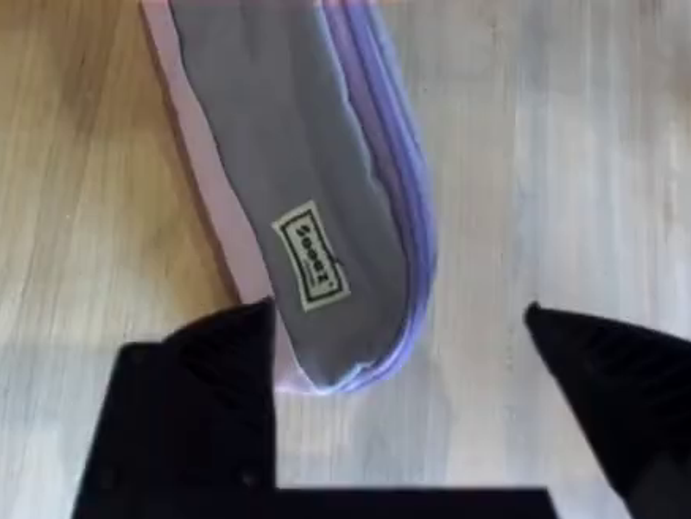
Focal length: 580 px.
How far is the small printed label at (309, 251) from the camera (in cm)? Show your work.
Physical size ≈ 3.8 cm
Edges: (294, 210), (328, 302)
Size in pixels = √((328 - 294)² + (302 - 210)²) = 98 px
Depth = focal length · physical size / size in pixels = 580 · 3.8 / 98 = 22.5 cm
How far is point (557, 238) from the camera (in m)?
0.336
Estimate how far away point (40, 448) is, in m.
0.241
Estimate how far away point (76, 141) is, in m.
0.269
